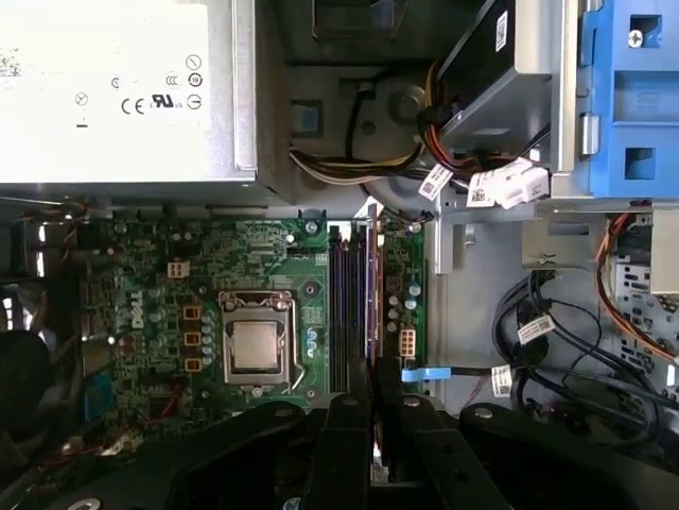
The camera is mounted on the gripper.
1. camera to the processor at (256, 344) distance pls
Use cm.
Roughly 29.1 centimeters from the viewpoint.
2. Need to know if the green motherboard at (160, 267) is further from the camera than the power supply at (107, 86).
Yes.
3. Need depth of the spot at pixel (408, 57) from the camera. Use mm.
Maybe 274 millimeters.
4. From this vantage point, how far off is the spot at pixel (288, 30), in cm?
Depth: 22.5 centimeters.
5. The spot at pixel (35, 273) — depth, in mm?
About 243 millimeters.
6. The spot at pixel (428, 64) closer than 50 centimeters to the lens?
Yes.
